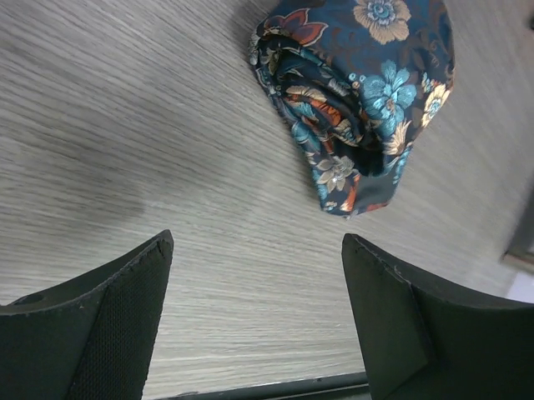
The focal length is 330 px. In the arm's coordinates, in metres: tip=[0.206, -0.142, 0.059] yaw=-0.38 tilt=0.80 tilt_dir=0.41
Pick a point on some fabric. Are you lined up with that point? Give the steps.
Fabric: pixel (356, 72)
Going straight down, the gripper lands at: (211, 211)
Error right in the image ≈ 0.033 m
Error up in the image ≈ 0.073 m
Image right, in the arm's axes = (cos(yaw), sin(yaw)) = (cos(-0.38), sin(-0.38)) = (0.929, -0.371)
Image up, in the arm's axes = (-sin(yaw), cos(yaw)) = (0.371, 0.929)
Move = error right × image right + error up × image up = 0.033 × (0.929, -0.371) + 0.073 × (0.371, 0.929) = (0.058, 0.056) m
New position = tip + move = (0.206, -0.142) + (0.058, 0.056) = (0.264, -0.086) m
Length of the move = √(0.058² + 0.056²) = 0.081 m
Lined up (within 0.02 m)? 0.081 ≥ 0.02, so no
